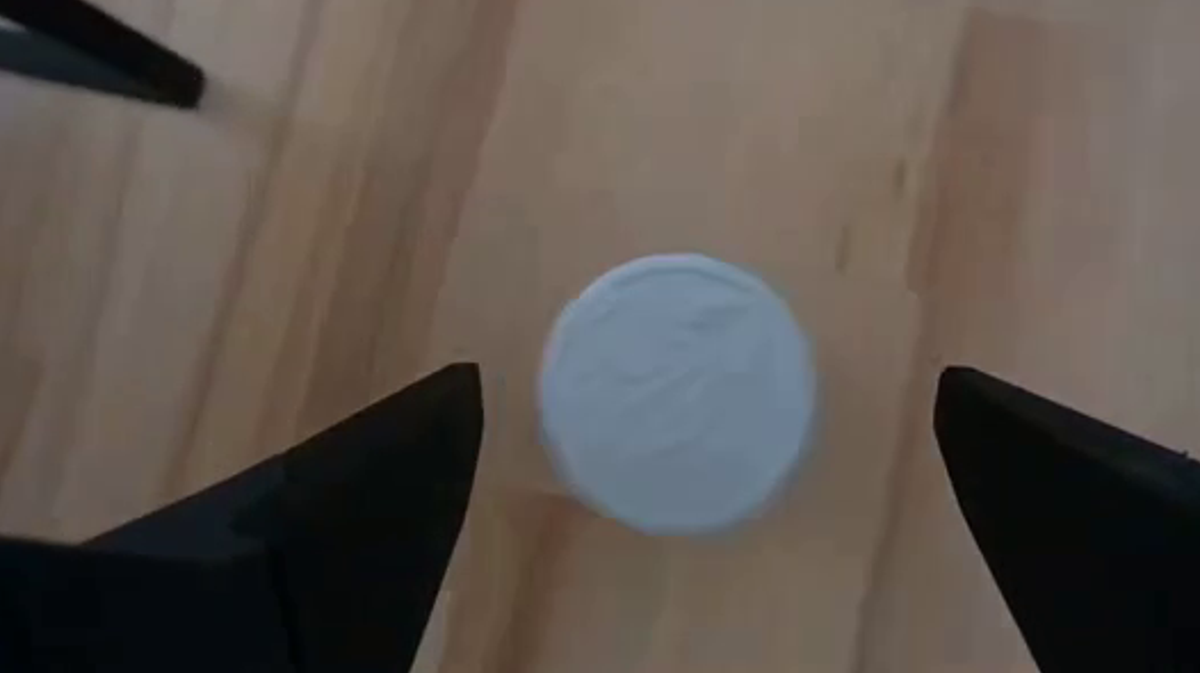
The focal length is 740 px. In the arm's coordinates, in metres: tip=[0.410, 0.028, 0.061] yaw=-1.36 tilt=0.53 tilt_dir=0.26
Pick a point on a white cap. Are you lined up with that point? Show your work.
White cap: pixel (676, 391)
Where the gripper would land: (725, 407)
Offset right in the image ≈ -0.007 m
Offset up in the image ≈ 0.002 m
Image right, in the arm's axes = (cos(yaw), sin(yaw)) = (cos(-1.36), sin(-1.36)) = (0.209, -0.978)
Image up, in the arm's axes = (-sin(yaw), cos(yaw)) = (0.978, 0.209)
Move = offset right × image right + offset up × image up = -0.007 × (0.209, -0.978) + 0.002 × (0.978, 0.209) = (0.000, 0.007) m
New position = tip + move = (0.410, 0.028) + (0.000, 0.007) = (0.410, 0.035) m
Length of the move = √(0.000² + 0.007²) = 0.007 m
Lined up (within 0.02 m)? 0.007 < 0.02, so yes
